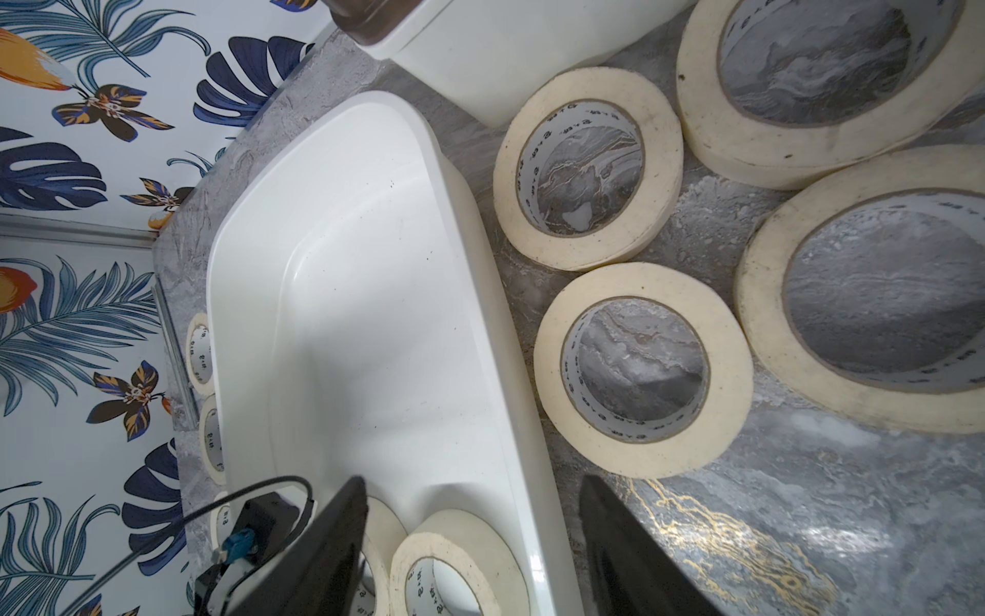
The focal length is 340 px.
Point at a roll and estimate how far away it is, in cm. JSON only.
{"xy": [576, 216], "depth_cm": 25.2}
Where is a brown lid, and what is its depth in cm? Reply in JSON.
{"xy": [367, 20], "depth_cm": 16.4}
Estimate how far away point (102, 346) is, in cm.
67.1
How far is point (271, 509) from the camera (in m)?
0.272
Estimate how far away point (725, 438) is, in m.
0.177
